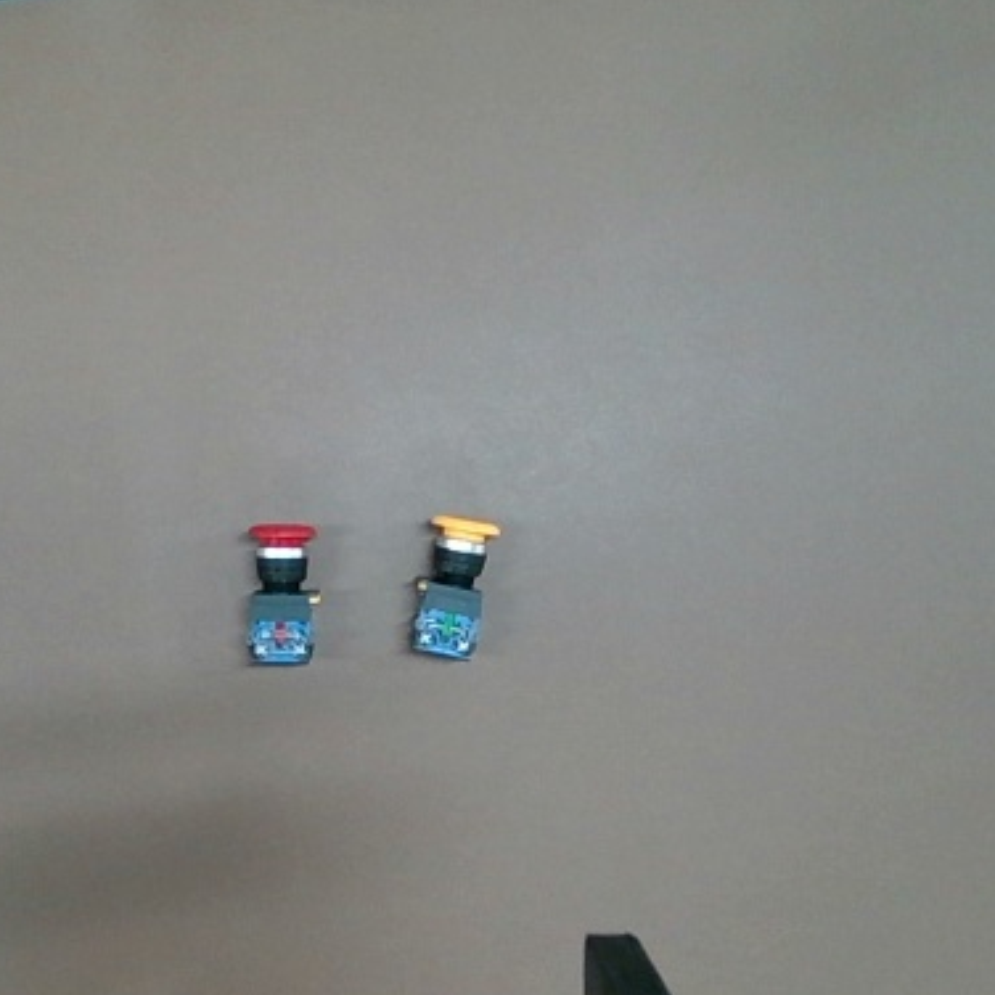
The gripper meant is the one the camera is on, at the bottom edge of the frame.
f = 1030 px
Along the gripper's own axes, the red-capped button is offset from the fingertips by three centimetres to the left, four centimetres up and forty-one centimetres forward.
